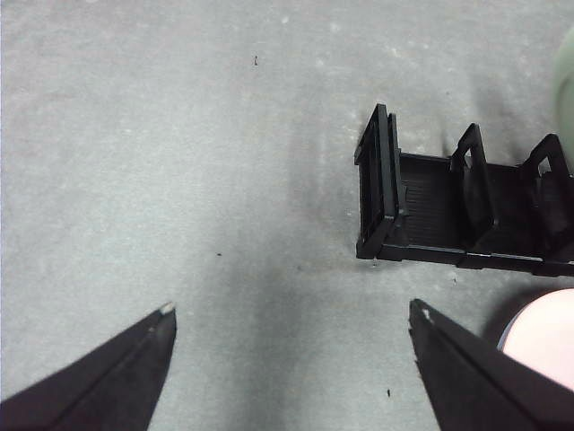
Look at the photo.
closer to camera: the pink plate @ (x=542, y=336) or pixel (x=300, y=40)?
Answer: The pink plate @ (x=542, y=336)
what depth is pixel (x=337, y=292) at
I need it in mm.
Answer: 361 mm
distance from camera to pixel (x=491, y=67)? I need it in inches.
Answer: 21.0 in
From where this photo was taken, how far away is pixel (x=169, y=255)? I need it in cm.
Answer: 35.8 cm
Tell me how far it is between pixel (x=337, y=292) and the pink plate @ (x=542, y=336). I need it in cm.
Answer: 18.2 cm
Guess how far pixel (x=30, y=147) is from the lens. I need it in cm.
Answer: 39.2 cm
